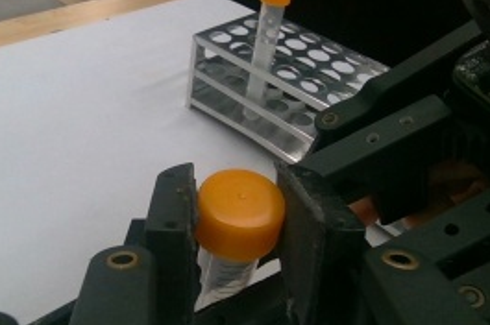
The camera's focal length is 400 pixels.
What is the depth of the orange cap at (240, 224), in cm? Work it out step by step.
Real span ~ 2.3 cm
Edges: (238, 261), (243, 171)
Apparent span = sqrt((243 - 238)**2 + (261 - 171)**2) = 90 px
Distance = focal length * real span / apparent span = 400 * 2.3 / 90 = 10.2 cm
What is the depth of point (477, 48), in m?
0.114
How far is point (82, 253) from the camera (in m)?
0.258
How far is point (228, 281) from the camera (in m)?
0.102
